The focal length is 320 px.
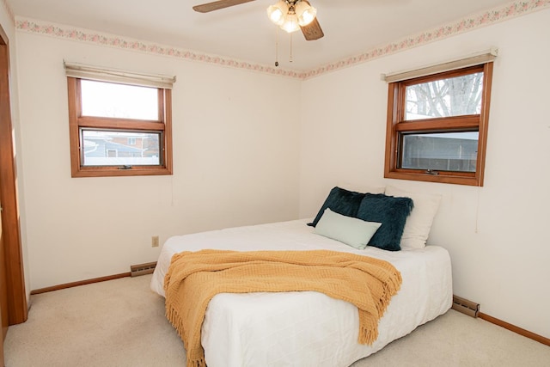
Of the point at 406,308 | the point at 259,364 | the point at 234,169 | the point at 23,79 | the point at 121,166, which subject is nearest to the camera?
the point at 259,364

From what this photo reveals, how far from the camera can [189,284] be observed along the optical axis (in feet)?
6.42

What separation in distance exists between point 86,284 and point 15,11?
7.75ft

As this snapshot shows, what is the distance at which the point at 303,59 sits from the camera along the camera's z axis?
364 cm

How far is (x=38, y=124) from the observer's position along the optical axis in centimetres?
277

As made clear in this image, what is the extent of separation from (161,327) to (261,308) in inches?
44.9

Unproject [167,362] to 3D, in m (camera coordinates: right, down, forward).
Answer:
(-0.66, 1.10, 1.98)

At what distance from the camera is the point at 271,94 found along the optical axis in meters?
3.98

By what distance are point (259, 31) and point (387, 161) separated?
67.3 inches

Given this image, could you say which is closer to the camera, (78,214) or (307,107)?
(78,214)

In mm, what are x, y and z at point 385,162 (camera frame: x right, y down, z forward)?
(1100, -205, 3219)

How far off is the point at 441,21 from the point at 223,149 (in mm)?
2406

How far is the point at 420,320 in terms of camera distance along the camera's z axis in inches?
90.9

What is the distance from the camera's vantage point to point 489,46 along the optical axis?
95.1 inches

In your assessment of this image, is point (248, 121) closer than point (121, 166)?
No

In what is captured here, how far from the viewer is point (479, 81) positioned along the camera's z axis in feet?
8.41

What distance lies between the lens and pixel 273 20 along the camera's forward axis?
1.80 meters

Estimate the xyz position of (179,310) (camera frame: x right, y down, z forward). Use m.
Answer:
(-0.61, 0.81, 2.06)

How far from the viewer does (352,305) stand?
186 centimetres

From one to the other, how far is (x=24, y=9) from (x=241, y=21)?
1650 millimetres

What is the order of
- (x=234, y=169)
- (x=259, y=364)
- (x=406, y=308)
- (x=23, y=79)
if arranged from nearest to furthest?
(x=259, y=364)
(x=406, y=308)
(x=23, y=79)
(x=234, y=169)

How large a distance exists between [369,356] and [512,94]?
2083 mm

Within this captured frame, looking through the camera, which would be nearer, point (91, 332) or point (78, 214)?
point (91, 332)
